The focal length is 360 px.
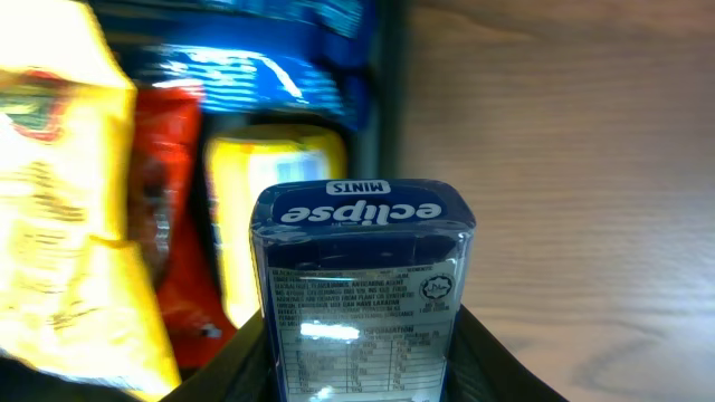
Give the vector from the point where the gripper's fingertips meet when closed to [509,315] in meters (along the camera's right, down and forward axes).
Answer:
(0.098, 0.038, 0.131)

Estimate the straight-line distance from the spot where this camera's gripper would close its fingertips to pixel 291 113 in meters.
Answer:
0.092

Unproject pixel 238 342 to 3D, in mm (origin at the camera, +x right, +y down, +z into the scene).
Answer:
(-24, 30, 75)

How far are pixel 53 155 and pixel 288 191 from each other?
0.296 ft

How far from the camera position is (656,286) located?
0.724ft

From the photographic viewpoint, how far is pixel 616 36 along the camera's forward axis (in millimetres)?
172

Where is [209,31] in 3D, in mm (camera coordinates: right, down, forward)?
(-54, -62, 133)

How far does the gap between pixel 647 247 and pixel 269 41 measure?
23.5 centimetres

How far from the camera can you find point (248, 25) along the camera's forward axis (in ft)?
0.444

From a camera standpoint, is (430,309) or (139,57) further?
(139,57)

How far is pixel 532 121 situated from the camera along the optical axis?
185 millimetres

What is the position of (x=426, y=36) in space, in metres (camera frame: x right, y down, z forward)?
(0.034, -0.077, 0.171)

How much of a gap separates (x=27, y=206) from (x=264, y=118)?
0.280 feet

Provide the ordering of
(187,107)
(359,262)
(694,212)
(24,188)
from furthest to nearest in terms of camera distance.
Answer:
(694,212) → (187,107) → (24,188) → (359,262)

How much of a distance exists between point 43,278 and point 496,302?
220mm

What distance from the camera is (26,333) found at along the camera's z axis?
127 mm

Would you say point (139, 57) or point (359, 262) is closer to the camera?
point (359, 262)

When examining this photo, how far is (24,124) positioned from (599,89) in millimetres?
236

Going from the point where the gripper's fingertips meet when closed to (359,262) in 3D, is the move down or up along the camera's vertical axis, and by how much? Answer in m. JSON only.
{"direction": "up", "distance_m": 0.023}

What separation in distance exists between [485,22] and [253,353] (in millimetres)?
170

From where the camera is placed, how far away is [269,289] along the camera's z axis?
0.068 meters

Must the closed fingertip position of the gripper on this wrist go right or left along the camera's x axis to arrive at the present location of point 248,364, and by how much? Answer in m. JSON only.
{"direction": "left", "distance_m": 0.022}

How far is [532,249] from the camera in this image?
0.210 metres

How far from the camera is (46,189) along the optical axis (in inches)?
4.55

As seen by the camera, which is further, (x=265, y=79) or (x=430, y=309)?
(x=265, y=79)

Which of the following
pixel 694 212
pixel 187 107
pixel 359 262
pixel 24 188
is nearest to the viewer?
pixel 359 262

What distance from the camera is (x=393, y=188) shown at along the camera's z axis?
75 mm
